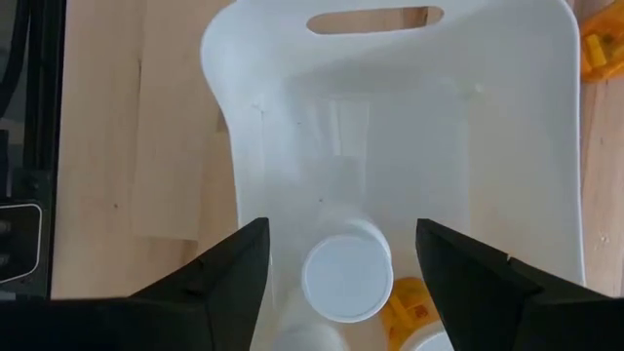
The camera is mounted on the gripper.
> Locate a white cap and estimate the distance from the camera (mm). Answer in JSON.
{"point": [347, 273], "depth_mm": 116}
